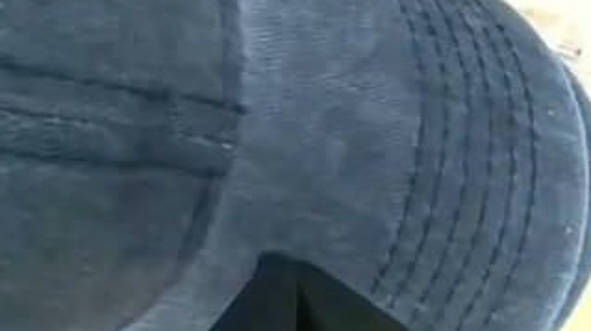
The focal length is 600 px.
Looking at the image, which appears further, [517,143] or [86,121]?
[517,143]

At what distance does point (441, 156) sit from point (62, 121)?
0.219 feet

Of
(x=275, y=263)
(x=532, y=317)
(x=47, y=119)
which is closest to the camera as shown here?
(x=47, y=119)

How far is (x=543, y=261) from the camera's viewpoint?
0.394 ft

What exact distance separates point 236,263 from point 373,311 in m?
0.03

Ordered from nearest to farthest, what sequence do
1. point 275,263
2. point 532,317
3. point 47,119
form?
point 47,119 < point 275,263 < point 532,317

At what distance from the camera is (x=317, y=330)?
8.1cm

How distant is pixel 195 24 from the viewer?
3.56 inches

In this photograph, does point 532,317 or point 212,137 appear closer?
point 212,137

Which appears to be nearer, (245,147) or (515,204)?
(245,147)

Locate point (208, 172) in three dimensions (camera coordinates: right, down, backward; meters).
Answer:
(-0.014, 0.001, -0.095)

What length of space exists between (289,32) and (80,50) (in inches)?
1.38

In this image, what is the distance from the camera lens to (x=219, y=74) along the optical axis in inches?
3.67

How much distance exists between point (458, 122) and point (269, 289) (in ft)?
0.16

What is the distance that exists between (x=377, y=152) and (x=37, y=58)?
58 mm

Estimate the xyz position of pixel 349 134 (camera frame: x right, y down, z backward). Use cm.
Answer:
(0.9, -0.5, -10.5)

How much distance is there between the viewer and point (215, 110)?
9.4cm

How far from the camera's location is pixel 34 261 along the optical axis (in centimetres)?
8.6

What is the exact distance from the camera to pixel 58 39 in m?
0.08

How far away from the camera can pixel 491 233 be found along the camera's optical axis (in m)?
0.12

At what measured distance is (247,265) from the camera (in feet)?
0.34

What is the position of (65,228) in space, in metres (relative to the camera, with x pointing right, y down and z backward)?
(-0.034, 0.009, -0.086)

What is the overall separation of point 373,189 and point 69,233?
0.05 metres
